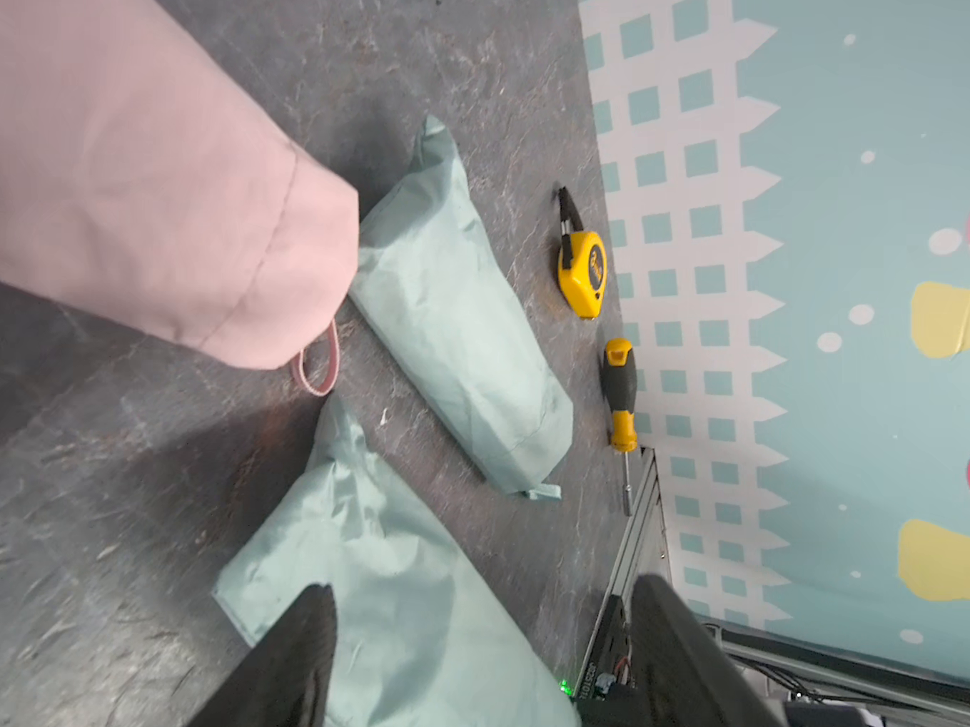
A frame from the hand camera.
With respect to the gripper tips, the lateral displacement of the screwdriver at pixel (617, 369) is thirteen centimetres right.
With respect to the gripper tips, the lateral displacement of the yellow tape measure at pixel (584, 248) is eight centimetres right.
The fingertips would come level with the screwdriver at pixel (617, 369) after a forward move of thirty-four centimetres.
